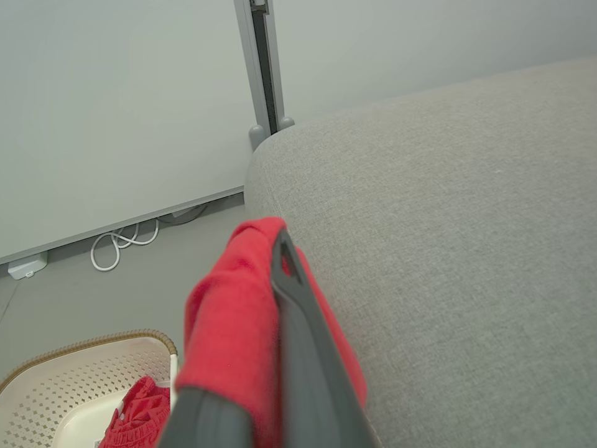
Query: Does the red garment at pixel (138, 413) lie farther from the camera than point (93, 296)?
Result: No
